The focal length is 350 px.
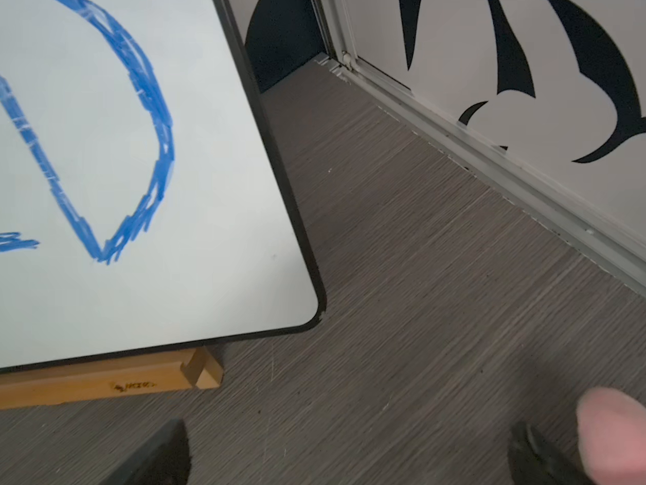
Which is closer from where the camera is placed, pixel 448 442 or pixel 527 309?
pixel 448 442

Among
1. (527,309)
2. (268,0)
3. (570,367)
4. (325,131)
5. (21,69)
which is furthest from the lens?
(268,0)

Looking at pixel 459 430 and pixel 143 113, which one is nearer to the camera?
pixel 143 113

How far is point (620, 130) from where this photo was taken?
0.764 ft

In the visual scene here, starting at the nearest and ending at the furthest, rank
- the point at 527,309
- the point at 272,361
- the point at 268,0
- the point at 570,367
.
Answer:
the point at 570,367 < the point at 527,309 < the point at 272,361 < the point at 268,0

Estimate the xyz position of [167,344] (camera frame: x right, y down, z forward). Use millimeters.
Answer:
(-109, 68, 263)

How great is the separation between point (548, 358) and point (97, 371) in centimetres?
32.1

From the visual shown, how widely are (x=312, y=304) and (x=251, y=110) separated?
0.370ft

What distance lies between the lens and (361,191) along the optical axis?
0.359 meters

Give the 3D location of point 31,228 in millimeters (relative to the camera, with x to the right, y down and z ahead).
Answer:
(-173, -8, 229)

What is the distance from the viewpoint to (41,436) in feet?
1.124

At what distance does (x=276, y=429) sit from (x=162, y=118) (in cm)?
21.0

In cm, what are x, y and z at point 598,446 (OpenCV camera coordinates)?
(12.2, 8.4, 14.1)

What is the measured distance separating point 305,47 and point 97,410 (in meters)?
0.493

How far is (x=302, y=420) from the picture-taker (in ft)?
0.854

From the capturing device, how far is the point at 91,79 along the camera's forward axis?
0.596 feet

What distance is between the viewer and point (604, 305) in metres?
0.226

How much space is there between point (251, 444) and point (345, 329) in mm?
103

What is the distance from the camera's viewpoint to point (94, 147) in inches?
7.80

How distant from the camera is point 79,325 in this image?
26.4 cm

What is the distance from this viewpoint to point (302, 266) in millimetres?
213

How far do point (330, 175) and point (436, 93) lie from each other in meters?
0.153
